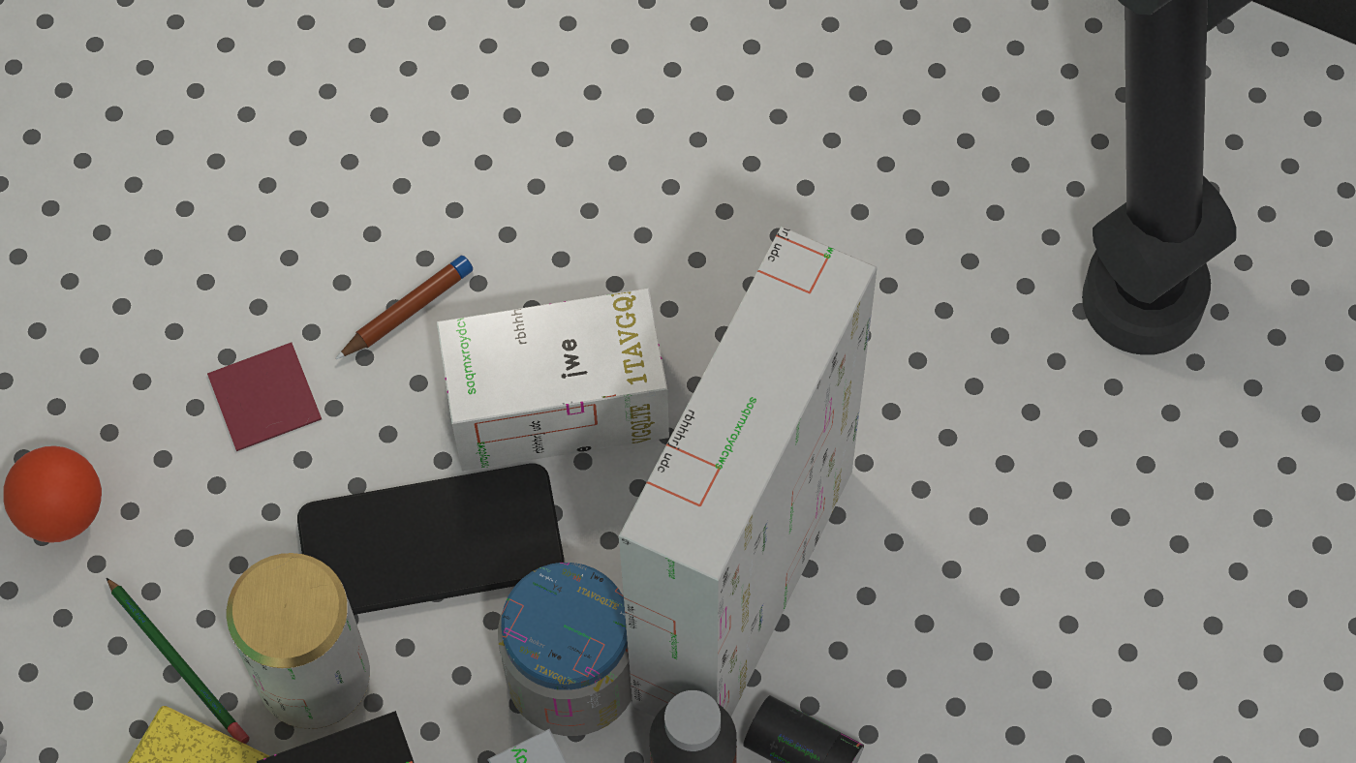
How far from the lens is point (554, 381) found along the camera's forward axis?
166.1 cm

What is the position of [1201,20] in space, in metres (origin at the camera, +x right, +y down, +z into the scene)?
(0.273, -0.188, 1.495)

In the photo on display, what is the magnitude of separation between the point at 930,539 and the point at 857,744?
0.472 feet

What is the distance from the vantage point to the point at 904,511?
170.7cm

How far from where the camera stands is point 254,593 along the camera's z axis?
1.56 meters

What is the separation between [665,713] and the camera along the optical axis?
1.53 metres

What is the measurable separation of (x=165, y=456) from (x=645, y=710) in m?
0.33

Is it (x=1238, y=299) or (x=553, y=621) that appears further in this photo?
(x=1238, y=299)

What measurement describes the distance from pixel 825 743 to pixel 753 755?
52mm

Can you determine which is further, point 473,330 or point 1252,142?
point 1252,142

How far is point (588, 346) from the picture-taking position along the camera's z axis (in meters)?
1.67

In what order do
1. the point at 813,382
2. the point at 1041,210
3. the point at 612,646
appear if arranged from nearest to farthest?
1. the point at 813,382
2. the point at 612,646
3. the point at 1041,210

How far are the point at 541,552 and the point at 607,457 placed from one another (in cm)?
7.4

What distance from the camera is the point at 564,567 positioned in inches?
62.67

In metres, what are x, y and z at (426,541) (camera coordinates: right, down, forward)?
(-0.148, 0.095, 1.693)

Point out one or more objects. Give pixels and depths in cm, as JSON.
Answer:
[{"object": "box", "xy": [747, 477], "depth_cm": 141.2}, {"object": "pencil", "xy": [178, 662], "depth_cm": 166.6}]

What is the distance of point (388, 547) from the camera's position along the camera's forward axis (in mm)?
1692

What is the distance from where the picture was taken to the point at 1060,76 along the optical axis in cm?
182.4
